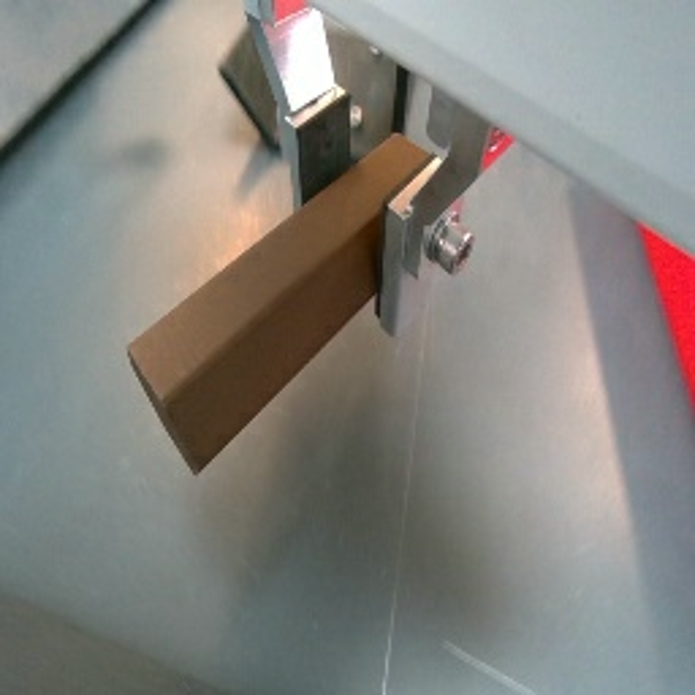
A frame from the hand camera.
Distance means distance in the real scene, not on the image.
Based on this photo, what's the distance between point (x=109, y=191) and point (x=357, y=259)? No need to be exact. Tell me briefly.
Looks like 0.17 m.
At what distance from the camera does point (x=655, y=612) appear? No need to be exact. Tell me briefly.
Looks like 0.14 m.
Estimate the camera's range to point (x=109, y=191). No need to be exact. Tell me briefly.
It's about 0.24 m away.
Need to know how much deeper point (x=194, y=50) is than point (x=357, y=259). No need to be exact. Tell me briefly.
0.18 m more distance.
